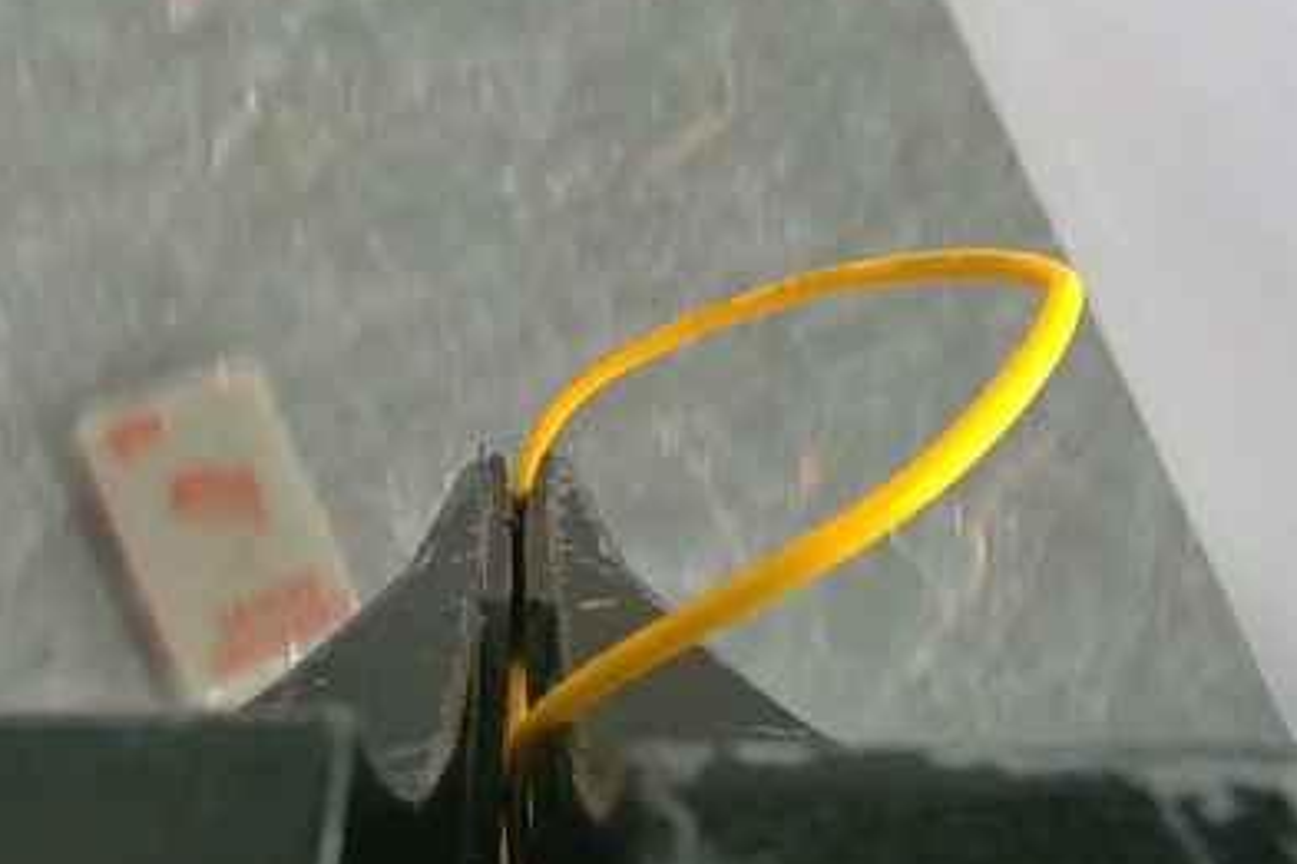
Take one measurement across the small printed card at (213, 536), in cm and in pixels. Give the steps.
True span ≈ 6.8 cm
Opposite edges: (132, 570), (312, 495)
Apparent span = sqrt((312 - 132)^2 + (570 - 495)^2) = 195 px
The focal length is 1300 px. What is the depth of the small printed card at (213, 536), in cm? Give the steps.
Distance = focal length * true span / apparent span = 1300 * 6.8 / 195 = 45.3 cm
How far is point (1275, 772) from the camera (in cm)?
3.3
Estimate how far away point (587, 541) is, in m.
0.119
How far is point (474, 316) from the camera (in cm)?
56.6
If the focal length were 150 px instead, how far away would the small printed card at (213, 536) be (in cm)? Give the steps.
Distance = focal length * true span / apparent span = 150 * 6.8 / 195 = 5.2 cm
